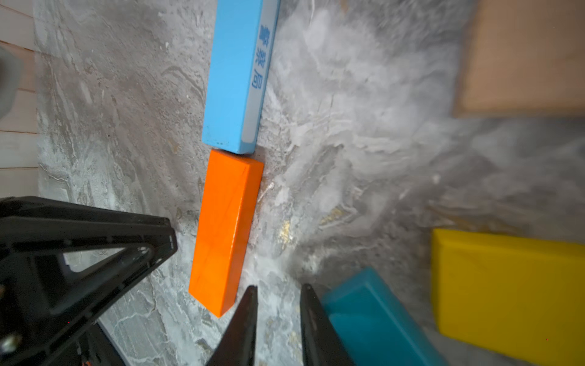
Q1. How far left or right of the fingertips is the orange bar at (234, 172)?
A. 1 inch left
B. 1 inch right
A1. A. 1 inch left

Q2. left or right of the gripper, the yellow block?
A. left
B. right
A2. B. right

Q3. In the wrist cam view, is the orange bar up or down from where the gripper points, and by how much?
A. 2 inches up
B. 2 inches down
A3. A. 2 inches up

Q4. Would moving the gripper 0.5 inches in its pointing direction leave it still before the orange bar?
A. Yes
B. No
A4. A. Yes

